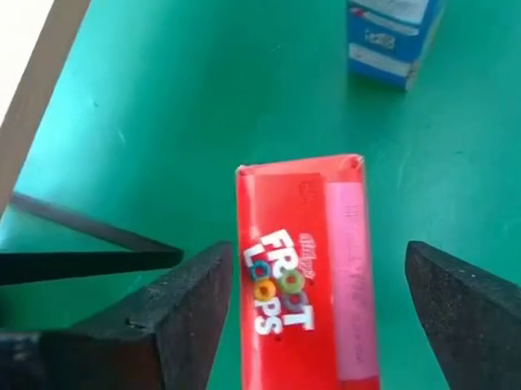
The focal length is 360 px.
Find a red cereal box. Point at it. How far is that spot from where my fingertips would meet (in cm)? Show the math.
Where the fingertips would meet: pixel (320, 256), depth: about 11.0 cm
Red cereal box: pixel (308, 325), depth: about 9.9 cm
Ahead = object depth - fingertip depth = 9.9 - 11.0 = -1.1 cm
Right of the fingertips: about -0.4 cm
Down from the fingertips: about 1.7 cm
Total distance = sqrt(ahead^2 + right^2 + down^2) = sqrt((-1.1)^2 + (-0.4)^2 + 1.7^2) = 2.1 cm
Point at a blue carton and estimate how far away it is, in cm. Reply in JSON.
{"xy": [391, 16], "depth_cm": 15.9}
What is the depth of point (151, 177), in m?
0.25
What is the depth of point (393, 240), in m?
0.22
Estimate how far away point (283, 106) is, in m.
0.24
